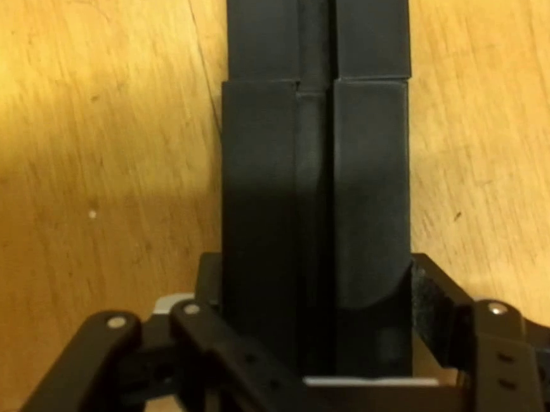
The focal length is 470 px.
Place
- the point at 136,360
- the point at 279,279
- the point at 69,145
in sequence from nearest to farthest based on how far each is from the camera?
the point at 136,360
the point at 279,279
the point at 69,145

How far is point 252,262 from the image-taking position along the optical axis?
152 mm

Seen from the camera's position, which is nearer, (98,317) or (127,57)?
(98,317)

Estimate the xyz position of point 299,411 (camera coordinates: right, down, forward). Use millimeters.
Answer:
(4, 34, 78)

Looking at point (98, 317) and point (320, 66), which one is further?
point (320, 66)

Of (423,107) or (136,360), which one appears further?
(423,107)

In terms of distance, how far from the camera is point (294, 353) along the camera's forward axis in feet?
0.496

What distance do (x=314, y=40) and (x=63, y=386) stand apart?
13.8 centimetres

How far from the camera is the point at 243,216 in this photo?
0.503ft

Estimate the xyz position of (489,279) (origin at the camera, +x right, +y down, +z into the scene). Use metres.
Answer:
(0.078, 0.027, 0.179)

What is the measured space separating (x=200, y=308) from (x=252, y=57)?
0.093 meters

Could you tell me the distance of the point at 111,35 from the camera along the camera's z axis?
0.176 metres

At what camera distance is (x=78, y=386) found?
8.7 centimetres

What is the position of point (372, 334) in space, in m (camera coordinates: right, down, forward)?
(0.031, 0.042, 0.155)

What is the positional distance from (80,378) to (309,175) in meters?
0.100

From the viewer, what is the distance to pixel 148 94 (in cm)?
17.5

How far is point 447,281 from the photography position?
14.4cm

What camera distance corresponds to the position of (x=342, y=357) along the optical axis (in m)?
0.153

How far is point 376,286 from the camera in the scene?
156mm

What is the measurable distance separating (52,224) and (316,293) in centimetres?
10.1

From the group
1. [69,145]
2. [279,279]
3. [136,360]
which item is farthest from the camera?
[69,145]

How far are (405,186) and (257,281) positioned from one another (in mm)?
58

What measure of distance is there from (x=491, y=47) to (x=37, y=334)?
0.664 feet
